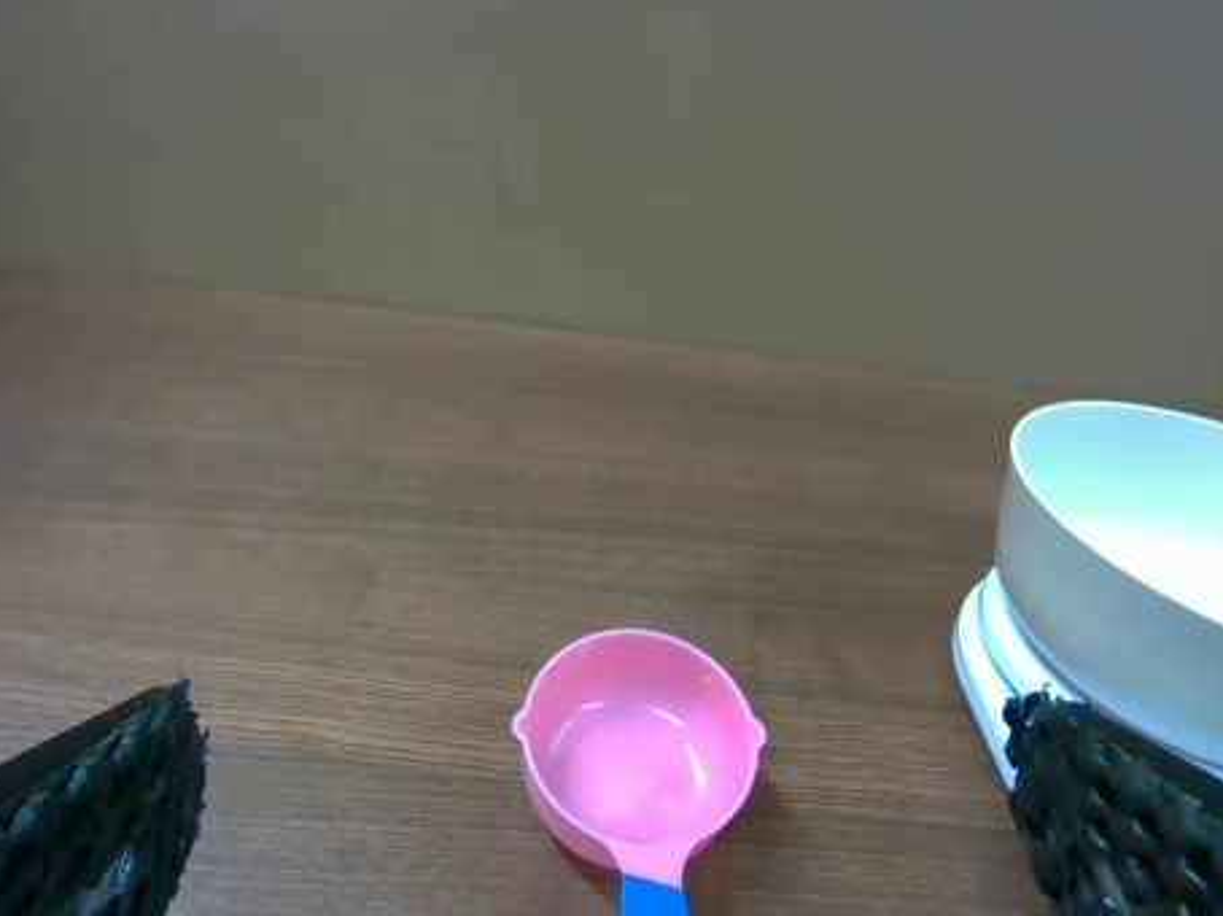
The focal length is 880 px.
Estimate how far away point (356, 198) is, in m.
0.581
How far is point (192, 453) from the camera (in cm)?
43.2
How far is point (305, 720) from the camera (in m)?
0.300
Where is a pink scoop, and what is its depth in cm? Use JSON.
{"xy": [639, 731], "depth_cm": 30.1}
